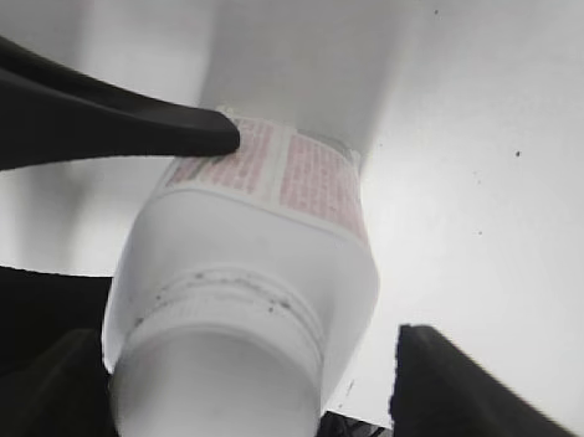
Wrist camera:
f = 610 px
- How far left/right, up/down and in/out from the fingertips is the cap located at (218,418)?
- 0.6 cm left / 0.1 cm down / 1.2 cm back
